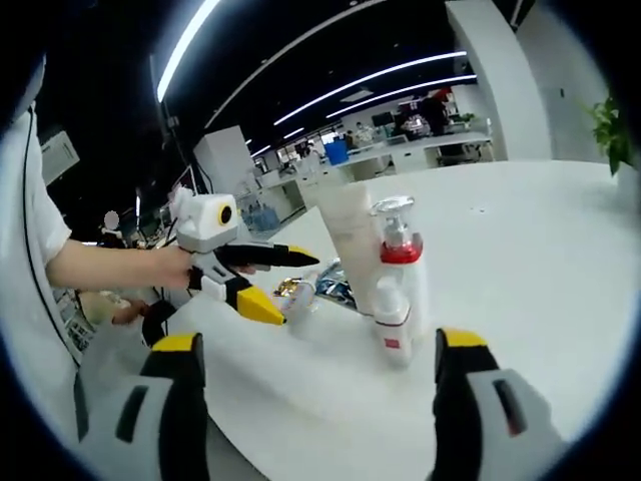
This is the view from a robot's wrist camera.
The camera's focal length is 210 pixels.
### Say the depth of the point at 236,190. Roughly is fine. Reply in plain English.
Maybe 428 cm.

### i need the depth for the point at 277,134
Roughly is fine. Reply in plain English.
About 530 cm from the camera.

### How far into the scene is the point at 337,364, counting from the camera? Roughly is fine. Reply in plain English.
Maybe 23 cm.

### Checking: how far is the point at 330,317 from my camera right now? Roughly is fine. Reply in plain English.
Somewhere near 31 cm.

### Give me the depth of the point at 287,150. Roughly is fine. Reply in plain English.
It's roughly 539 cm from the lens.

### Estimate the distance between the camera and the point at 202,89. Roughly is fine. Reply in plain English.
240 cm.

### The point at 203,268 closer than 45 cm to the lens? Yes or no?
yes

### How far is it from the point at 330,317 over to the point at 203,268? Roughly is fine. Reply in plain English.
I get 20 cm.

